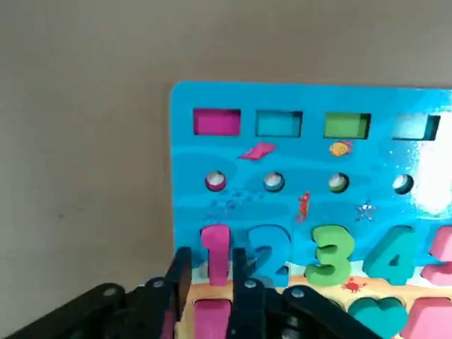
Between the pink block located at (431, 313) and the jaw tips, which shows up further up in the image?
the jaw tips
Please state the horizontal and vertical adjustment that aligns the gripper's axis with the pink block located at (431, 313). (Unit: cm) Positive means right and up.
(14.5, -4.7)
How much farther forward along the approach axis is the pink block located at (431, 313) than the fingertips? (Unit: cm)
2.3
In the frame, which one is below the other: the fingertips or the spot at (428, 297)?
the spot at (428, 297)
